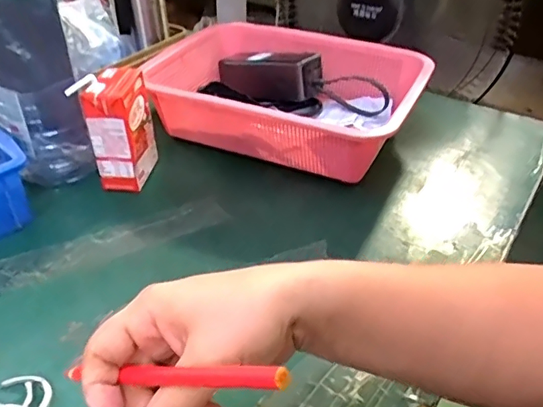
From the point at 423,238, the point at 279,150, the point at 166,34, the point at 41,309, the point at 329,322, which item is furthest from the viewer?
the point at 166,34

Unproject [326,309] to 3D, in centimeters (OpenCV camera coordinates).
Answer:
(2.8, 5.5, 27.5)

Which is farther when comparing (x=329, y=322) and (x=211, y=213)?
(x=211, y=213)

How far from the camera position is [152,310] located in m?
0.268

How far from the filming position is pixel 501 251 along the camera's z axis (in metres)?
0.479

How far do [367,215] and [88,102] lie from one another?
0.285 metres

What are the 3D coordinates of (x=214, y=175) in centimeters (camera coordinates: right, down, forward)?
(-6.0, -3.0, 56.6)

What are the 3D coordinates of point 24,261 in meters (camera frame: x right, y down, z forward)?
(-0.217, 0.051, 0.466)

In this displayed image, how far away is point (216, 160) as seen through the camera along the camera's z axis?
1.930 ft

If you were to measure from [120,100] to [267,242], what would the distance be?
18.8 cm

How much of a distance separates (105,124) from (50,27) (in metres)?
0.119

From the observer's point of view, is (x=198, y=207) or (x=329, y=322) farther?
(x=198, y=207)

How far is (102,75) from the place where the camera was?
51.6 centimetres

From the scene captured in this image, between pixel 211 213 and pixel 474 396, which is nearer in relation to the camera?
pixel 474 396

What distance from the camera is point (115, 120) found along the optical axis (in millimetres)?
498

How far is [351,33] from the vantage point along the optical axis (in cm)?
78.2

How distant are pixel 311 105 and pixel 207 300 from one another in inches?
16.70

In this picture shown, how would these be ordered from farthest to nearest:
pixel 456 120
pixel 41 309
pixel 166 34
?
1. pixel 166 34
2. pixel 456 120
3. pixel 41 309

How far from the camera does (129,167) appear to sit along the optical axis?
20.81 inches

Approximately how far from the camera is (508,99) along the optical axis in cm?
212.9

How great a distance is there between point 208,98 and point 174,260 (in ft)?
0.579

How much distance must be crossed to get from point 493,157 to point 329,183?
0.207m

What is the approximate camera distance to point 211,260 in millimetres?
474
